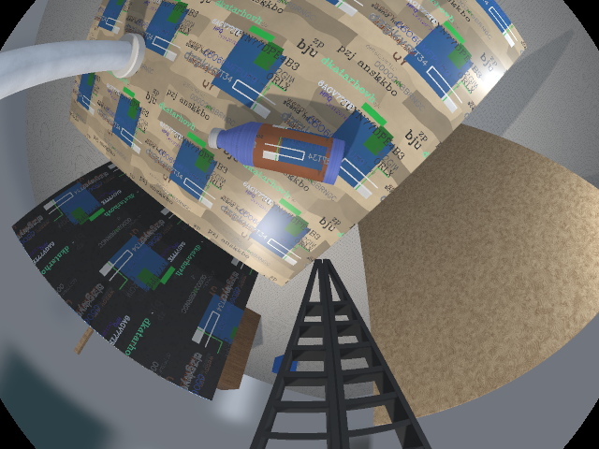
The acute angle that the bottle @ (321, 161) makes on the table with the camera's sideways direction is 11 degrees.
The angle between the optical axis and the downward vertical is 34 degrees.
